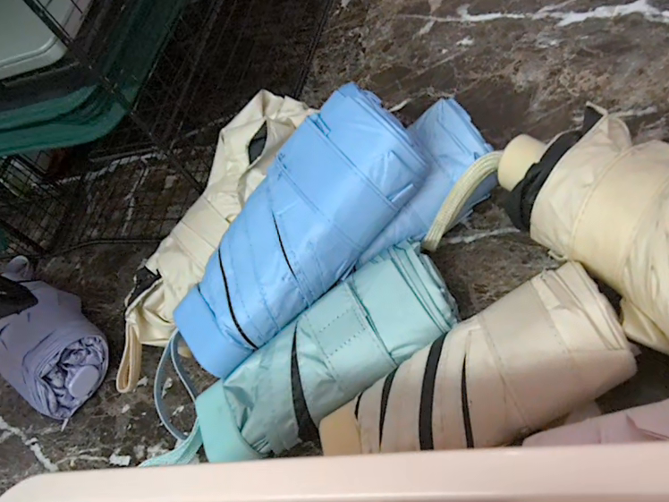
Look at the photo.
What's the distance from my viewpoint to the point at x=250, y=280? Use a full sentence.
The camera is separated from the point at x=250, y=280 by 13.4 inches.

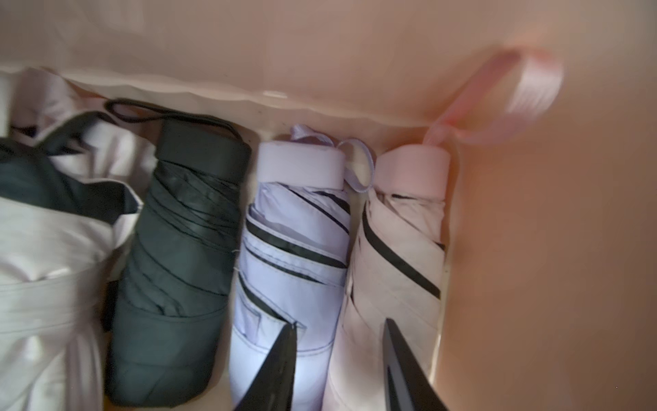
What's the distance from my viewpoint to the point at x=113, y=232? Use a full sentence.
The camera is separated from the point at x=113, y=232 by 4.9 inches.

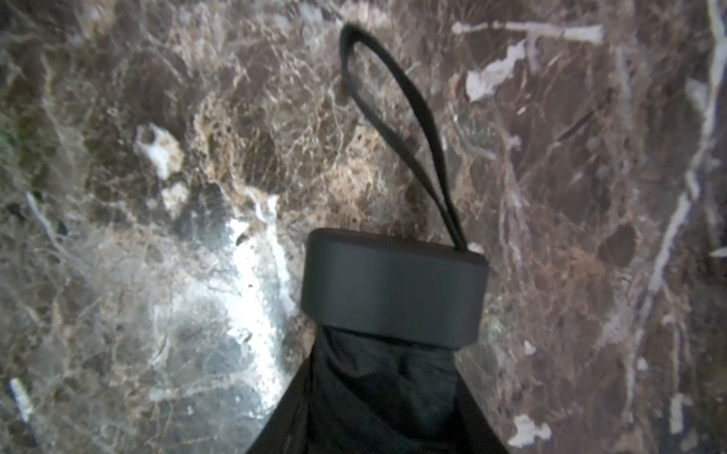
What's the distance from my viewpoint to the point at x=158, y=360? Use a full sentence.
The camera is separated from the point at x=158, y=360 by 3.7 inches.

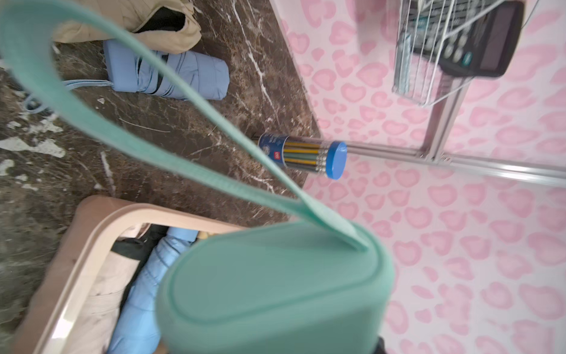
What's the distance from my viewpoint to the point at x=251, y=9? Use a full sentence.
The camera is separated from the point at x=251, y=9 by 15.6 inches.

